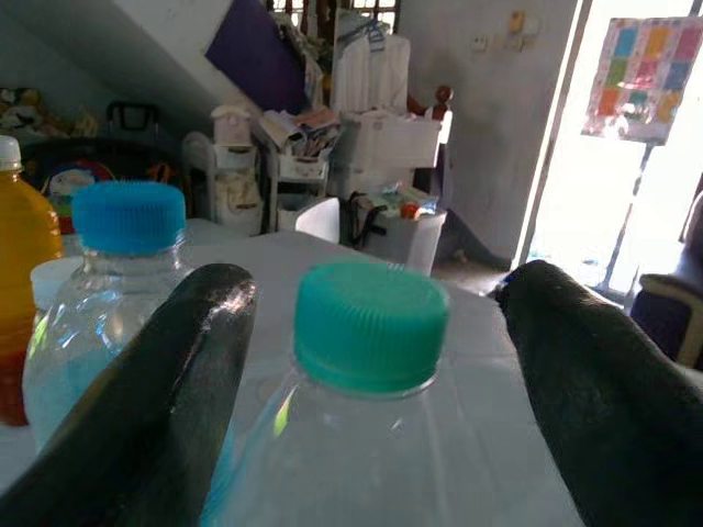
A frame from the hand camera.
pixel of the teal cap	(371, 323)
